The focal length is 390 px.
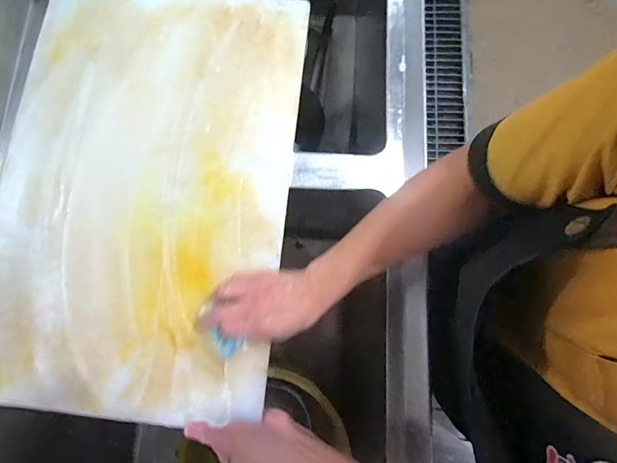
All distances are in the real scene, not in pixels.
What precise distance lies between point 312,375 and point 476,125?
1.042 meters

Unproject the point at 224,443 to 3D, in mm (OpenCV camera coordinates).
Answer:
(-96, 238, 463)

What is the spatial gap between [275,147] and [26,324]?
389 millimetres

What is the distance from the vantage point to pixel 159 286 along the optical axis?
506 mm

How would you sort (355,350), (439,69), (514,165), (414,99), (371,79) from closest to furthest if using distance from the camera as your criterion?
(514,165)
(414,99)
(355,350)
(371,79)
(439,69)

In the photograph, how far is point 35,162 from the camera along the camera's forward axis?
52.4cm

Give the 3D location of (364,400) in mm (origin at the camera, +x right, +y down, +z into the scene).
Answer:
(95, 289, 708)

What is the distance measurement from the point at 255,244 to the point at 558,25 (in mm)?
1555

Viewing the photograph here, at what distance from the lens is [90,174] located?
530 mm

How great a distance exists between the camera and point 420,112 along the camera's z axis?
0.560m

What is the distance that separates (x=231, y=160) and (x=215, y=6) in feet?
0.796

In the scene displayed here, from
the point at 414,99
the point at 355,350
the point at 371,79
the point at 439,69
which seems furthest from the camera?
the point at 439,69

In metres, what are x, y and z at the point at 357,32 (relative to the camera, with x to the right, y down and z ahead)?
(0.135, -0.558, 1.068)

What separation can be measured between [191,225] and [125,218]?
0.298 ft

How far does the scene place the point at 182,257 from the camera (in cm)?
51.6

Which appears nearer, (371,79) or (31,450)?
(31,450)

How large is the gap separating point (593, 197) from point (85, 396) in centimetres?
54.2

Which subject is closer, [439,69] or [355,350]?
[355,350]

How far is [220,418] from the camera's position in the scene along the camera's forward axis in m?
0.467

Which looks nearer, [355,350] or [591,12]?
[355,350]

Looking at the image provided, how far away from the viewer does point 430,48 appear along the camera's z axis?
1360 mm

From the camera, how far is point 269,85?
1.785 ft

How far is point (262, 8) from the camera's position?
0.563m
